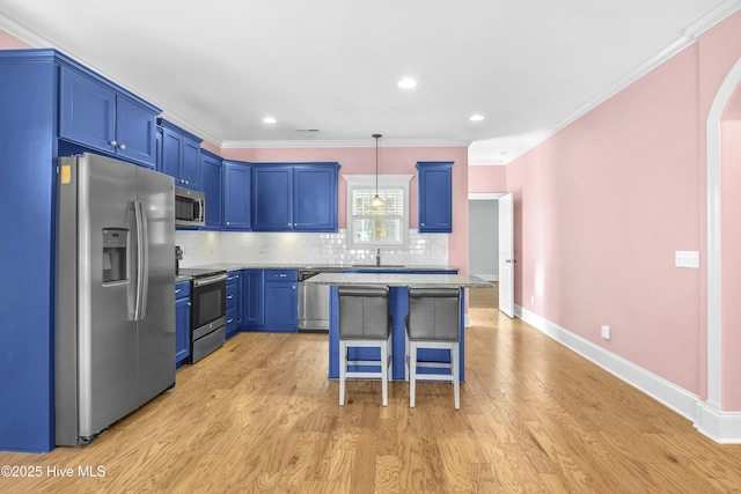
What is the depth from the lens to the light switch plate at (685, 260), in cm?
290.8
